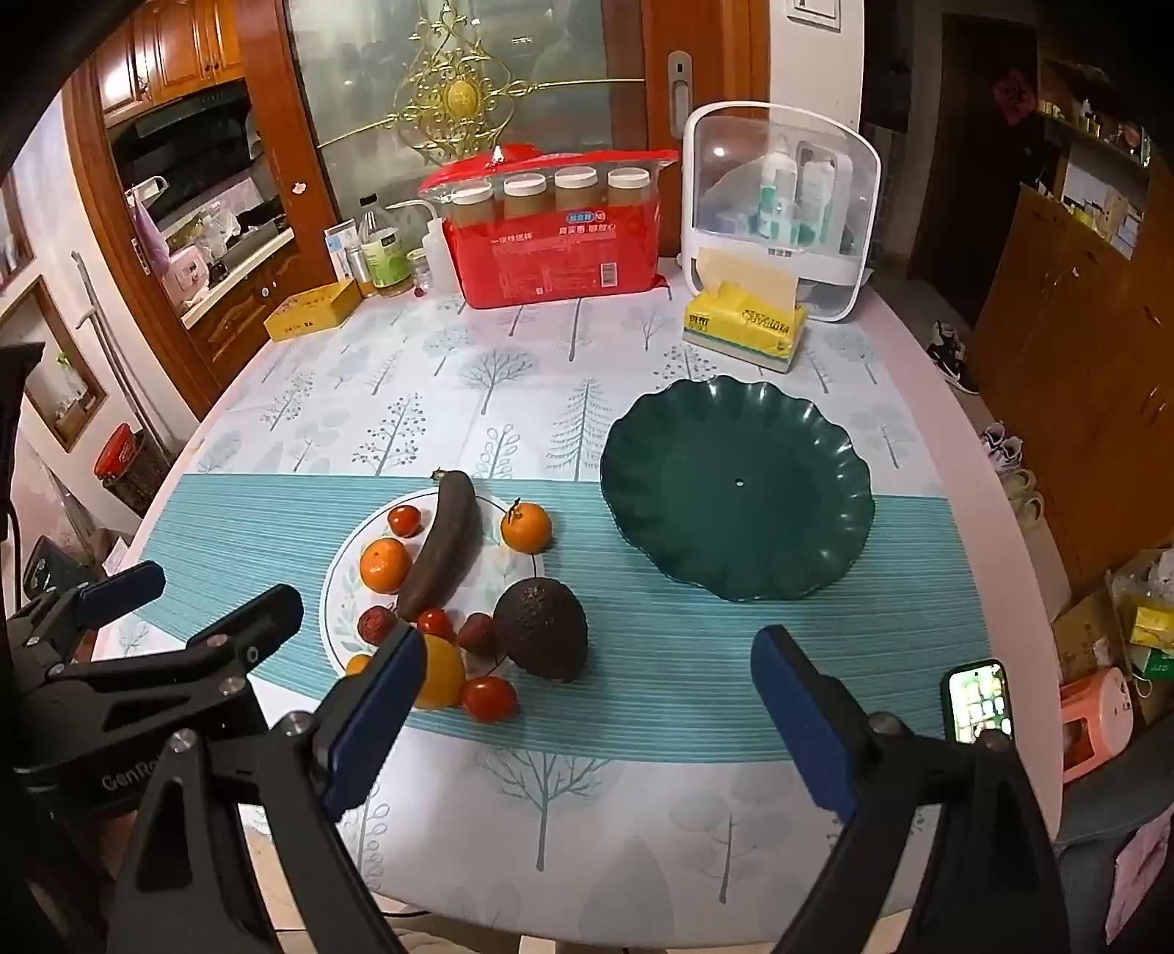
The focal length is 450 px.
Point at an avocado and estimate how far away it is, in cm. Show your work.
Location: (540, 621)
Opposite edges: (540, 577), (540, 676)
Size in the image = 676 - 577 = 99 px
True size ≈ 6.3 cm
Distance from the camera = focal length × true size / size in the image = 450 × 6.3 / 99 = 28.6 cm
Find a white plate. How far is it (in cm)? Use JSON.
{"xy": [499, 564], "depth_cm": 35.0}
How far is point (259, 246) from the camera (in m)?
1.226
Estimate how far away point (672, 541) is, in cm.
33.7
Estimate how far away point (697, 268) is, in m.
0.477
